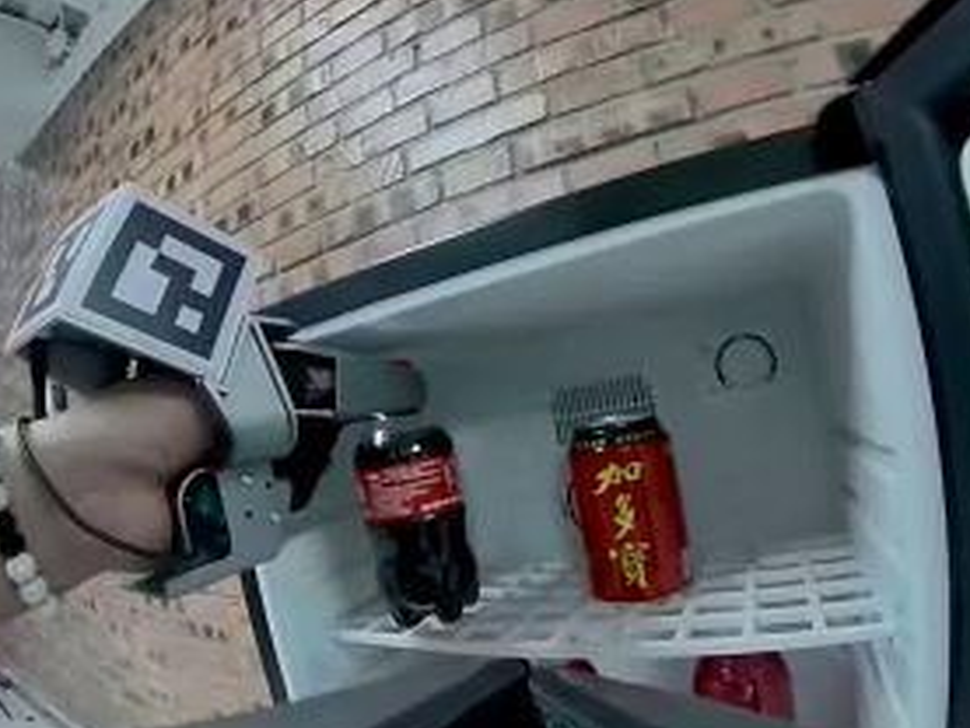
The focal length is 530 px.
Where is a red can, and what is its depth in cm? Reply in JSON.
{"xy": [632, 509], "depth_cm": 29.7}
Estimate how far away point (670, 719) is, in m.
0.08
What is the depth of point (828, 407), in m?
0.34
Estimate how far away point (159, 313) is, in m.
0.18
